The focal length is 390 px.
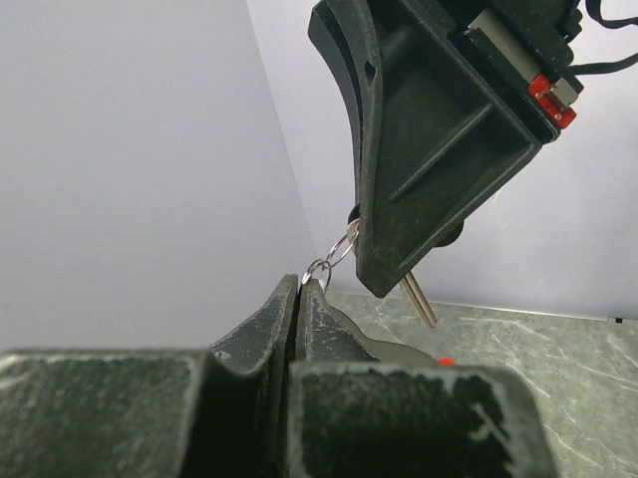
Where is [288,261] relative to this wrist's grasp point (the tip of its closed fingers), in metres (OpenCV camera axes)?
(-0.073, 0.029, 0.807)

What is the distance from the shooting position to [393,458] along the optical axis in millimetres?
29

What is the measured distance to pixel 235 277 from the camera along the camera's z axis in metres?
0.838

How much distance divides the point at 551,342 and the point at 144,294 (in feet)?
2.215

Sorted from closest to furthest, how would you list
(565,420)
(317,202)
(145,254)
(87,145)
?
(565,420) < (87,145) < (145,254) < (317,202)

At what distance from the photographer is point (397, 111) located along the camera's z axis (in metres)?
0.143

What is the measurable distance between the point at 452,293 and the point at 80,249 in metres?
0.694

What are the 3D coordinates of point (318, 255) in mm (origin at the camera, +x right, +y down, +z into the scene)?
(1, 35, 1020)

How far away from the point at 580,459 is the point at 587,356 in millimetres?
181

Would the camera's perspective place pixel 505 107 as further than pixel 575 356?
No

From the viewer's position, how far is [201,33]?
2.466ft

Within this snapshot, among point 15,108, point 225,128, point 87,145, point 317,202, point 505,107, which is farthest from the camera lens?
point 317,202

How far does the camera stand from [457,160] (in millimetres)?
146

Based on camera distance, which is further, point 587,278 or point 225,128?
point 225,128

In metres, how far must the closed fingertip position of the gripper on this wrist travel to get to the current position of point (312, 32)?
0.115

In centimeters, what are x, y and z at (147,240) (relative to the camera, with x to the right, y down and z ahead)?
(-30.4, -0.3, 69.0)

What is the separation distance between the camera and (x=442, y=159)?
14.5cm

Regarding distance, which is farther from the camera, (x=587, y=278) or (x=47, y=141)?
(x=587, y=278)

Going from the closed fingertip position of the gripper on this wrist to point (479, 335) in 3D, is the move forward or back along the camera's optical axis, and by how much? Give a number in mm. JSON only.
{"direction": "forward", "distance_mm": 501}

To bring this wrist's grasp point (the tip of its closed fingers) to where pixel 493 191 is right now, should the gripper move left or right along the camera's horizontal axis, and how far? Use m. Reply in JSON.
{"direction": "right", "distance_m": 0.064}

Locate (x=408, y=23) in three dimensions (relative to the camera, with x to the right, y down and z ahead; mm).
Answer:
(31, -76, 134)

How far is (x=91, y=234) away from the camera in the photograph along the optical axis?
2.041 feet

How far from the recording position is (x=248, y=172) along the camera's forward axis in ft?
2.801

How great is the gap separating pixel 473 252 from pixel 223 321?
52.3 centimetres

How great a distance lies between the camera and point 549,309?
706 mm

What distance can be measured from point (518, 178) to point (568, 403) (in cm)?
35.1

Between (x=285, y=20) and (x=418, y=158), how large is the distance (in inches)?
30.69
